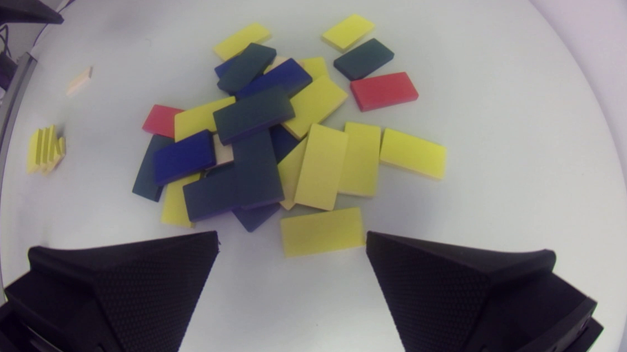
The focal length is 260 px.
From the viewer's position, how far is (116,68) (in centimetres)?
17.5

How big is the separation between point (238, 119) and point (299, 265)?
0.084 meters

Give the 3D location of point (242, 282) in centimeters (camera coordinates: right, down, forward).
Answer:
(-3.7, 5.8, 12.5)

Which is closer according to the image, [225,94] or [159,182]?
[159,182]

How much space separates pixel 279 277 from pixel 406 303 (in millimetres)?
70

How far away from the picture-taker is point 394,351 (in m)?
0.112

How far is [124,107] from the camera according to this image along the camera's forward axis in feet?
0.523

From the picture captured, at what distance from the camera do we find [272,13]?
182 mm

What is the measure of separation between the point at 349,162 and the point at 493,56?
0.601 ft

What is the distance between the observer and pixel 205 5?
7.58 inches

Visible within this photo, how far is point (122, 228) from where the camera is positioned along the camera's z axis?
13.2cm

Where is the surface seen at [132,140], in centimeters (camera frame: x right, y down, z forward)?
(-13.1, -2.6, 15.0)

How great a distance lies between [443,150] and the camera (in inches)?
5.49

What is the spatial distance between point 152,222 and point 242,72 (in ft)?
0.369

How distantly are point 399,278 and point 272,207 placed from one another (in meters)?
0.075

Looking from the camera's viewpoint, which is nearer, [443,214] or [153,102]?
[443,214]

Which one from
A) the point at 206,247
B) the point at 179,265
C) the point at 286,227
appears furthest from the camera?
the point at 286,227

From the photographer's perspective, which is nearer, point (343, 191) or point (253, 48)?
point (343, 191)

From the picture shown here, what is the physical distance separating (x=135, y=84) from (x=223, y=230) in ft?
0.493

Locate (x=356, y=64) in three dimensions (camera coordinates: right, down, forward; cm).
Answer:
(2.9, -7.5, 15.8)

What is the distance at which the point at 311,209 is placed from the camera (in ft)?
0.444

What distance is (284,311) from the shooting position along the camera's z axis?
0.395 feet

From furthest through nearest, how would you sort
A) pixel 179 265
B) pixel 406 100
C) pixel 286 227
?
pixel 406 100 > pixel 286 227 > pixel 179 265
